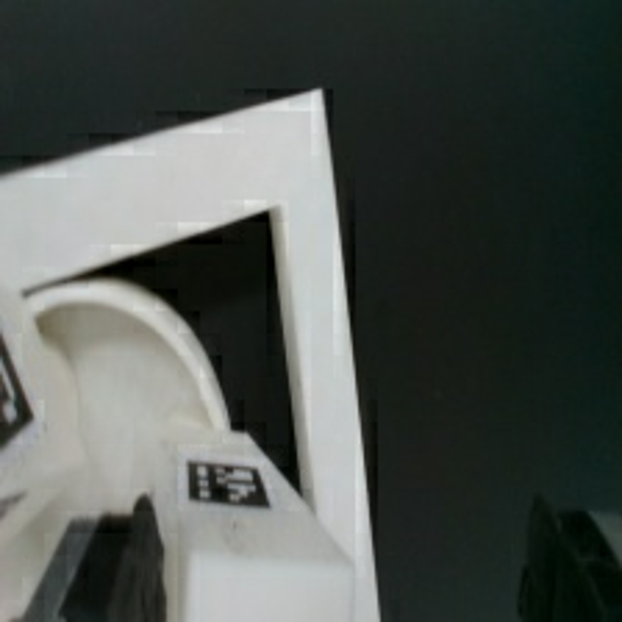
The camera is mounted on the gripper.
Query: Looking at this photo, what's the depth of the surface at x=292, y=131?
Result: ~15.3 cm
Query: At what distance from the camera does the surface at x=392, y=526 appear?
Result: ~20.2 cm
Query: Is it the surface at x=237, y=81 or the surface at x=62, y=351 that's closer to the camera?
Result: The surface at x=62, y=351
Query: Say the depth of the surface at x=184, y=379.
Result: ~16.0 cm
Query: The surface at x=445, y=415 is how far from the camera?
Result: ~20.6 cm
